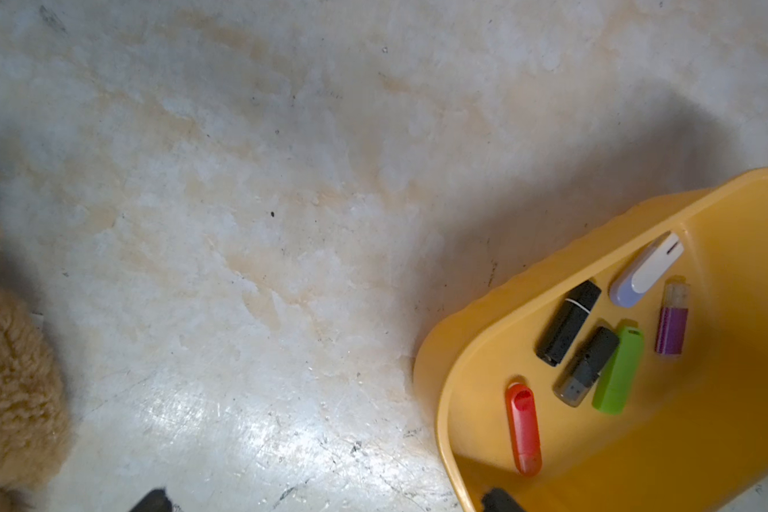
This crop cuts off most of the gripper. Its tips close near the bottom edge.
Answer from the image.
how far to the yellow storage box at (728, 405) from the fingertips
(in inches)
11.7 inches
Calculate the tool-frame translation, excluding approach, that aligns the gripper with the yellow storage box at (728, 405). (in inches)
right by 10.0 inches / down by 3.4 inches
